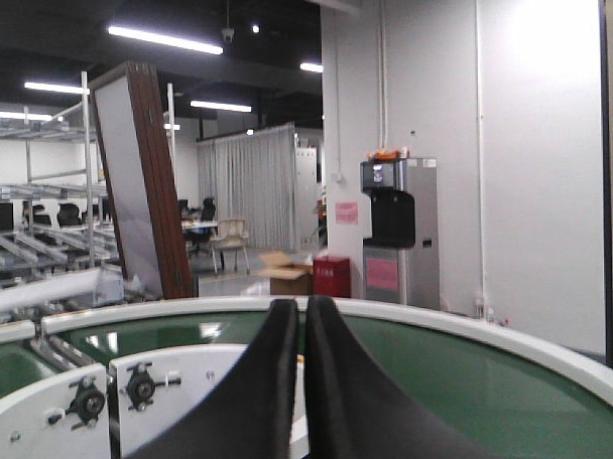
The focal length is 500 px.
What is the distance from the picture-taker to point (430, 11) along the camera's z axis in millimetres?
3924

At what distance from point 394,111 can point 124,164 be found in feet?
8.74

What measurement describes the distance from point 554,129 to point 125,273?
2.85 metres

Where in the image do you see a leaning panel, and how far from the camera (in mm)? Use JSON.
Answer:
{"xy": [140, 185], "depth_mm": 2113}

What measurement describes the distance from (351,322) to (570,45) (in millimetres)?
2738

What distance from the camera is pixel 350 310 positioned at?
1.64 metres

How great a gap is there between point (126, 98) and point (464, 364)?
65.06 inches

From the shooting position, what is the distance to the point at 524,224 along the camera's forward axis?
355.8cm

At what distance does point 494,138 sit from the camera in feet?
11.89

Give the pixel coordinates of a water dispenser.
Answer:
(400, 231)

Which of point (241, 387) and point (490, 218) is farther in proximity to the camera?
point (490, 218)

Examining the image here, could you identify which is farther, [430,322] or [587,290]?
[587,290]

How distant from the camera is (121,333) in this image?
1.50 m

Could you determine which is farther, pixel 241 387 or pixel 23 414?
pixel 23 414

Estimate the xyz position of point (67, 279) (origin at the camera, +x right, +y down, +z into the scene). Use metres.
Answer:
(-0.929, 0.193, 1.939)

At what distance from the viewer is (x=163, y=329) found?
5.041ft

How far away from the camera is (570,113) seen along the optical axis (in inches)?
128.98

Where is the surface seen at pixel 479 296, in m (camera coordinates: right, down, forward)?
(1.303, 0.505, 3.807)

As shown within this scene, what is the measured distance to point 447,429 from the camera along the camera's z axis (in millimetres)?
68
